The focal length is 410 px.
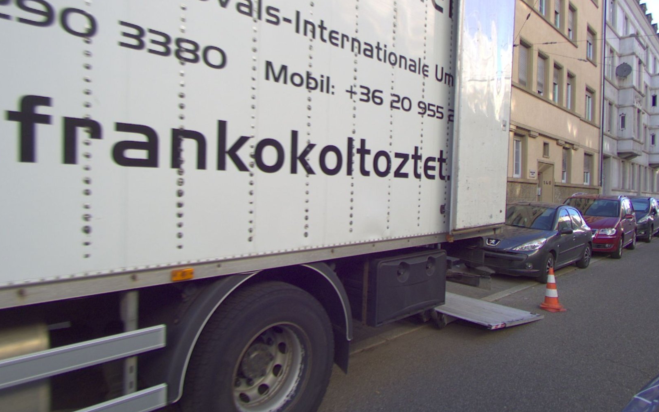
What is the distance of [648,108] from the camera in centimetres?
3353

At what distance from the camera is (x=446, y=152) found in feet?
11.8

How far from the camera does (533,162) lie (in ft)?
56.0

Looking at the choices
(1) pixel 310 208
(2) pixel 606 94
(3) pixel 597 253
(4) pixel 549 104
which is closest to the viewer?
(1) pixel 310 208

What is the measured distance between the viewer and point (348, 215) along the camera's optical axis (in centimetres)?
278

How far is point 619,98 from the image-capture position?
2708 centimetres

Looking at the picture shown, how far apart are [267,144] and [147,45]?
0.79 m

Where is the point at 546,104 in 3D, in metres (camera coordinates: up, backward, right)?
(4.21, -17.55, 9.30)

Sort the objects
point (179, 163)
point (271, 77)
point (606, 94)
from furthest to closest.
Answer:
point (606, 94), point (271, 77), point (179, 163)

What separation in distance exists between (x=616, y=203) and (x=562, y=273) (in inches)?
220

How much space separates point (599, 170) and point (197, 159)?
2746cm

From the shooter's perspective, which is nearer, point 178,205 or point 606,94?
point 178,205

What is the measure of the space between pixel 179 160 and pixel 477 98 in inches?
110

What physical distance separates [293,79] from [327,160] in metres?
0.54

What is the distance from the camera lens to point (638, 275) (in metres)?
8.29

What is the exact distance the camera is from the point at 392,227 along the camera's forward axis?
10.1ft

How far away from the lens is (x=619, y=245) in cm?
1066

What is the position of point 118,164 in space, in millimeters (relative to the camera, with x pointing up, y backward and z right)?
(178, -1776, -937)

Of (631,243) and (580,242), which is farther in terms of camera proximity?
(631,243)

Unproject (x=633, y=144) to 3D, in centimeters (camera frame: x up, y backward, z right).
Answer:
(390, -2706, 1995)

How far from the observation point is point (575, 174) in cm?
2092

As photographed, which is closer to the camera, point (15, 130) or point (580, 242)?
point (15, 130)

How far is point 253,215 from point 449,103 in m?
2.18
